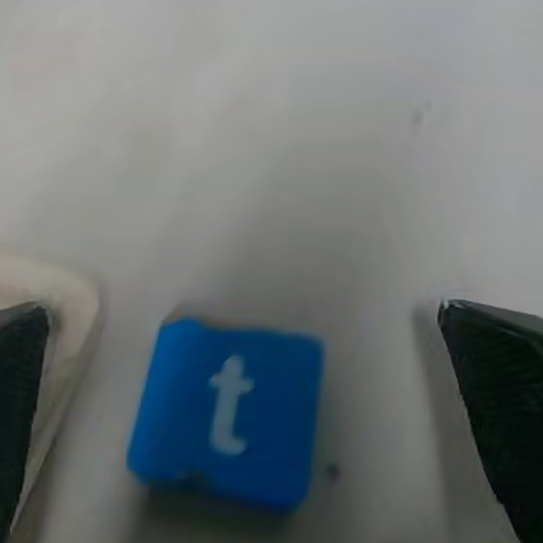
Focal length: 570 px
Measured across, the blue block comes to 3.1 cm.
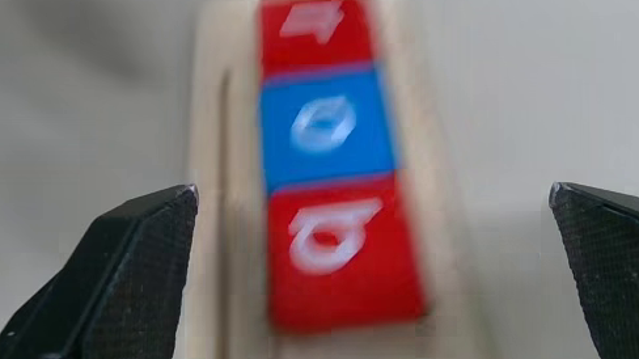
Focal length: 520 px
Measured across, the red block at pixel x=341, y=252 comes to 3.1 cm.
